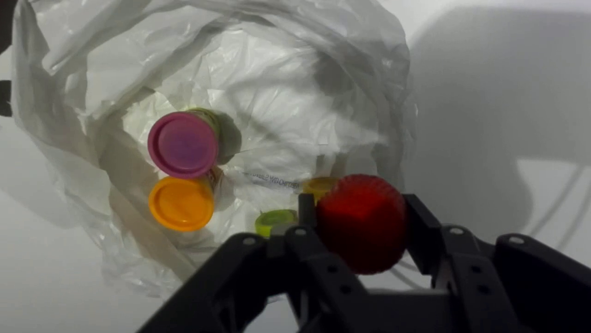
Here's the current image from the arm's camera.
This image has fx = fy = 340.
Does the orange lid near (181, 197) stay within the width that fits between gripper fingers opened to 3 cm? Return a boolean. Answer: False
To put the purple lid near (181, 138) at the orange lid near (181, 197), which way in the frame must it move? Answer with up or down. Answer: down
Is a gripper opening of 9 cm wide enough to fit around the purple lid near (181, 138)? Return a boolean. Answer: True
Identify the direction, left or right, in which the orange lid near (181, 197) must move to be horizontally centred in the picture. Answer: right
